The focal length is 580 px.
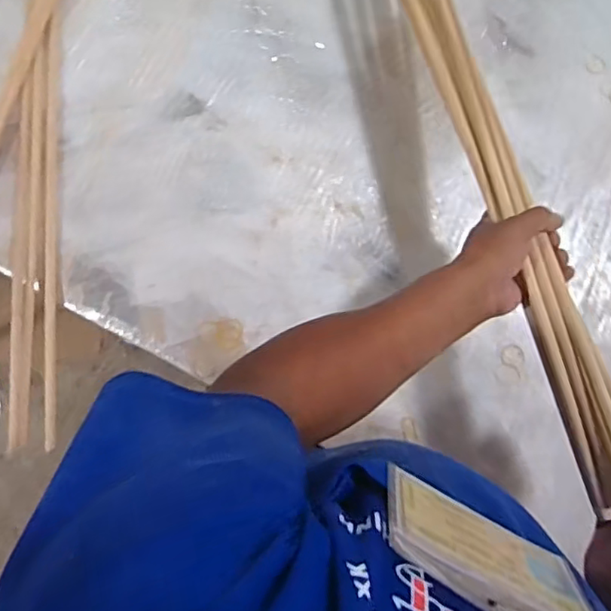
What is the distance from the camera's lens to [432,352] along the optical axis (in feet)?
1.668

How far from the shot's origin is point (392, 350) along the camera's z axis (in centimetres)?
48.8

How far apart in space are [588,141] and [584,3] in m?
0.211

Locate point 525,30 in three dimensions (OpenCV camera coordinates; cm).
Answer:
(31.9, -39.9, 77.3)

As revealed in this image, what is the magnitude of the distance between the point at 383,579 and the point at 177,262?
583 millimetres

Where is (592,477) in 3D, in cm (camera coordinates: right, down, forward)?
(24.7, 14.0, 53.3)

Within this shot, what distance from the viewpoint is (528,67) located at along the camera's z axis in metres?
0.766

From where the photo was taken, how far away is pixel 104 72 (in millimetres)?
772

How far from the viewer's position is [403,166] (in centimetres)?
75.6

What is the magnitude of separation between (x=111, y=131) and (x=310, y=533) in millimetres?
684

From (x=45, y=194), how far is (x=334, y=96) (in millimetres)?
412

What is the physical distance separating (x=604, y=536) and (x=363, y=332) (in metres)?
0.284

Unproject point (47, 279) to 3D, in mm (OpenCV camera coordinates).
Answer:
(-333, -42, 755)

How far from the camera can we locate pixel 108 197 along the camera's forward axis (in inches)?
30.12

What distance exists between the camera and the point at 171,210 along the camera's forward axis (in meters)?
0.763

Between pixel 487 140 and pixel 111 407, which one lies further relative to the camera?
pixel 487 140

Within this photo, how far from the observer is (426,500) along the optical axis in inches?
11.96

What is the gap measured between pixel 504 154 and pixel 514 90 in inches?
9.39

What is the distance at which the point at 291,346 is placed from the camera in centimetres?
45.3
